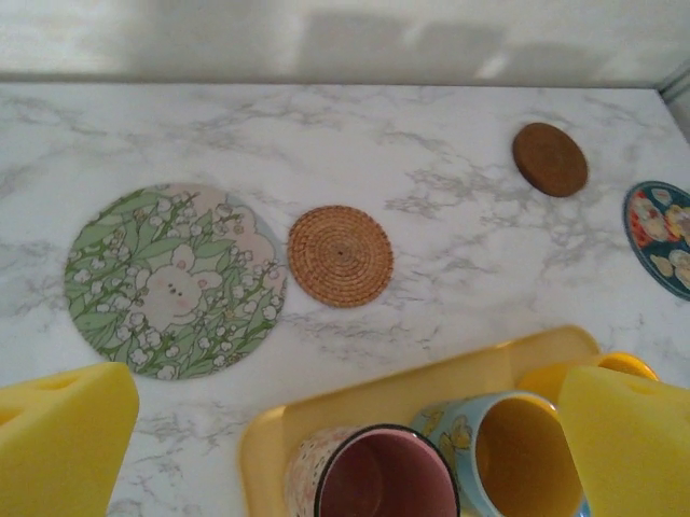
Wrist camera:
Operator: Given 0.28 meters, is pixel (634, 222) nearer the camera than that?
[A] No [B] Yes
Robot: [A]
Operator: Checking: how far is the blue picture coaster located at (662, 231) from my camera right now?
[A] 0.561 meters [B] 0.298 meters
Robot: [A]
Operator: Tell which is farther away: pixel (492, 447) or pixel (371, 200).
[A] pixel (492, 447) [B] pixel (371, 200)
Robot: [B]
